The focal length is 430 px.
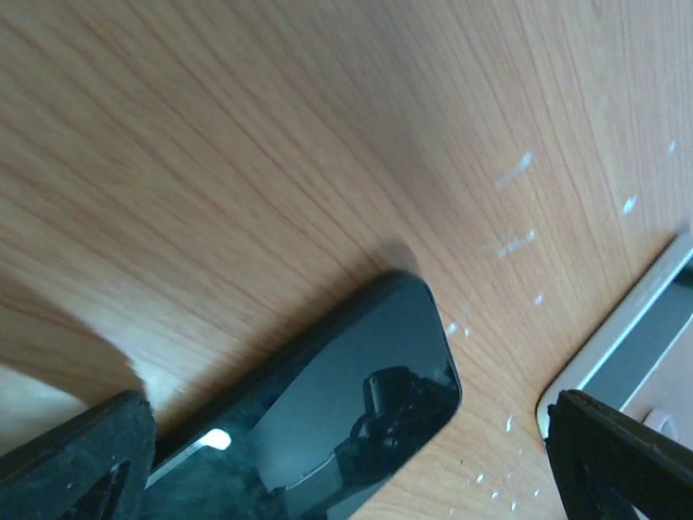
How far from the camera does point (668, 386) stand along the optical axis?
14.07 inches

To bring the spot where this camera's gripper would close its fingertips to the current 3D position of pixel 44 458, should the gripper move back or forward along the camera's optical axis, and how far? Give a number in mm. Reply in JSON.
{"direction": "back", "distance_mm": 31}

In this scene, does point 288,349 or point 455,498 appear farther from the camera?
point 455,498

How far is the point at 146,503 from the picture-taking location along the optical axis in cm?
9.7

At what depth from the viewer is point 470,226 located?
138 millimetres

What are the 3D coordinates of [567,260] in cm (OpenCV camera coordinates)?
(9.8, 0.0, 18.3)

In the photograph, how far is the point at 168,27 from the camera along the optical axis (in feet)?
0.24

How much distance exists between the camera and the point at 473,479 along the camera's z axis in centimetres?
20.8

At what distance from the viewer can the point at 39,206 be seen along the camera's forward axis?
0.07 m

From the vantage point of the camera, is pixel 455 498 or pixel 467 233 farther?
pixel 455 498

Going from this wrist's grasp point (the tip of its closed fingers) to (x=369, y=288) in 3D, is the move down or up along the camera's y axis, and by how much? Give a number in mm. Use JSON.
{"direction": "up", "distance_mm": 27}

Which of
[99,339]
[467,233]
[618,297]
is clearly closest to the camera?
[99,339]

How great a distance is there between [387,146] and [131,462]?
9.2 centimetres

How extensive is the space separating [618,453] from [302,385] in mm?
69

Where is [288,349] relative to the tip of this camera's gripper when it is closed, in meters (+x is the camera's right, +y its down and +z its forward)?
(-0.016, -0.012, 0.016)

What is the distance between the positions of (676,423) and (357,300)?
0.48 meters

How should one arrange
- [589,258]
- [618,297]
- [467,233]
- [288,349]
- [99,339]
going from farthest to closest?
[618,297]
[589,258]
[467,233]
[288,349]
[99,339]

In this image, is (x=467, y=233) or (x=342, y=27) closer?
(x=342, y=27)

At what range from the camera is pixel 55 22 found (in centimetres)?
6.5

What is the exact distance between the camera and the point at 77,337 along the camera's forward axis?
0.272 ft

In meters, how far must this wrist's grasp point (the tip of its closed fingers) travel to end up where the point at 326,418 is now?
0.03

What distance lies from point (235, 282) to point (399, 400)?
0.224 feet

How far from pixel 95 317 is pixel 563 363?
0.22 m

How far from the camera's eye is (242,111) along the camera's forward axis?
8.5 cm

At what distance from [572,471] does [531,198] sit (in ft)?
0.32

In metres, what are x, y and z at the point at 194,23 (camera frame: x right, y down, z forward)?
(-0.027, -0.043, 0.075)

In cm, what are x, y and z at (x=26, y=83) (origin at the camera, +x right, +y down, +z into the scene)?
(-5.0, -2.8, 6.6)
